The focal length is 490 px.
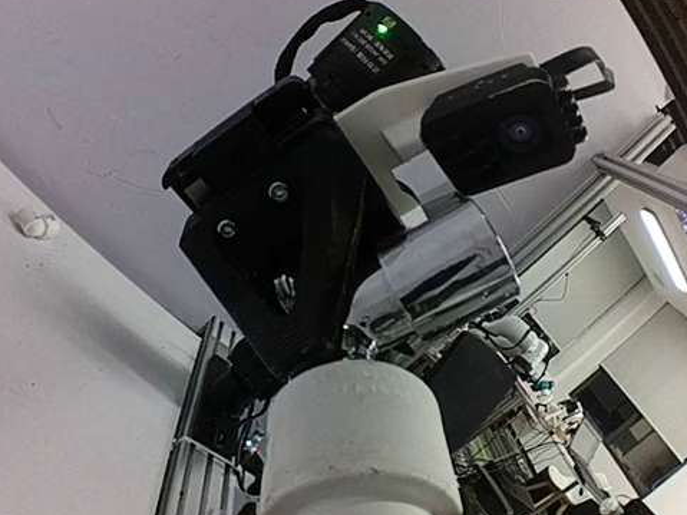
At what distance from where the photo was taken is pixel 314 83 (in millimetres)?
228

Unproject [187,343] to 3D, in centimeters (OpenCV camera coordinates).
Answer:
(-26.4, 14.3, 78.6)

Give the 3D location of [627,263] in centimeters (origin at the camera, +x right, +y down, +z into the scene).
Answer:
(345.1, 5.2, 525.9)

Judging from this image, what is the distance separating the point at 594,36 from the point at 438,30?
0.286 m

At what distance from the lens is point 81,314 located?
622 millimetres

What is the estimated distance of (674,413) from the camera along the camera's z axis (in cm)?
421.0

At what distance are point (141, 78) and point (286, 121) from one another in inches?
25.64

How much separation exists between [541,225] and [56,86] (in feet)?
2.872

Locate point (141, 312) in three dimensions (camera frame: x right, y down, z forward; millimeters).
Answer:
(-327, 86, 741)

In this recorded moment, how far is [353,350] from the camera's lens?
118mm

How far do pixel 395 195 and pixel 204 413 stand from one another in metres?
0.590

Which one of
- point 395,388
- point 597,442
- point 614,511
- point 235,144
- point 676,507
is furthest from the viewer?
point 676,507

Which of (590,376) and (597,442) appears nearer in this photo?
(597,442)

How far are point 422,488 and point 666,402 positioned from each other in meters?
5.779

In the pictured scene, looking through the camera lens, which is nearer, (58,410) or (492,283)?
(492,283)

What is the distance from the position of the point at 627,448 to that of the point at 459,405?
430.6 cm

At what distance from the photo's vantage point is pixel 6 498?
1.135 feet

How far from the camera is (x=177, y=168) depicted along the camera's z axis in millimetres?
171

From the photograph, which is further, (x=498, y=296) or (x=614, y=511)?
(x=614, y=511)

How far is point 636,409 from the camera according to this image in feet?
15.444

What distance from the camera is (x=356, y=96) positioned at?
0.226 m

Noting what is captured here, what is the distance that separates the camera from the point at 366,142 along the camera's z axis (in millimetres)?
177

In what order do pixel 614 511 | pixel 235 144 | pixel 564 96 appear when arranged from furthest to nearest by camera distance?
pixel 614 511
pixel 235 144
pixel 564 96
